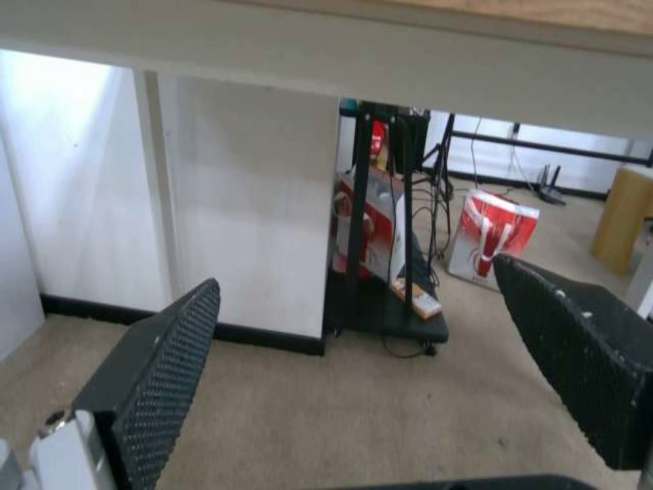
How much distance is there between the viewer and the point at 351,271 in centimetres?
108.0

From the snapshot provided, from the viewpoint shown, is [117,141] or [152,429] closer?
[152,429]

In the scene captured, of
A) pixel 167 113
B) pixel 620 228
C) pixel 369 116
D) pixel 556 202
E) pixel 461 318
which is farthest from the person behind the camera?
pixel 556 202

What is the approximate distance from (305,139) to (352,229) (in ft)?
0.933

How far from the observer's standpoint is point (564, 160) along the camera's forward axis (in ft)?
9.400

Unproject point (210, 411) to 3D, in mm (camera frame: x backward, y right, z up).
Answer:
(-851, -307, -303)

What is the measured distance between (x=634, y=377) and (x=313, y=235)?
865 mm

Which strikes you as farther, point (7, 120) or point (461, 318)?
point (461, 318)

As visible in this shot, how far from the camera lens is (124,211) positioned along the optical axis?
0.921 meters

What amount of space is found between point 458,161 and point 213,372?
2634 millimetres

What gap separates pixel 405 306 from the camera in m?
1.140

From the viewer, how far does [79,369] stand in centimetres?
89.8

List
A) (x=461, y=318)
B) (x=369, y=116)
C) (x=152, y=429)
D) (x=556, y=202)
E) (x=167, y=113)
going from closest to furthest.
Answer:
(x=152, y=429) < (x=167, y=113) < (x=369, y=116) < (x=461, y=318) < (x=556, y=202)

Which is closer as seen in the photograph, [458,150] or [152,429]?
[152,429]

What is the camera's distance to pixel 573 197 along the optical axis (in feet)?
9.701

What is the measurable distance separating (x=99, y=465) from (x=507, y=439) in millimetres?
1039

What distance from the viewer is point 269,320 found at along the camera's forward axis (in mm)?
1023

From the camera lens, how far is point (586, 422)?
7.8 cm

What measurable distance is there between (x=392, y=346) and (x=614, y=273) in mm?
1511

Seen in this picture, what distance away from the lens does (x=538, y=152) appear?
2.864 m

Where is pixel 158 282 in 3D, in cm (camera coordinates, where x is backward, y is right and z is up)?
(-99.6, -51.7, -6.5)

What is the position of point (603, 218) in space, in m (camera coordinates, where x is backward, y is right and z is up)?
(-1.930, 1.594, 0.158)

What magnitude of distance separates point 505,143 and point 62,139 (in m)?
2.906
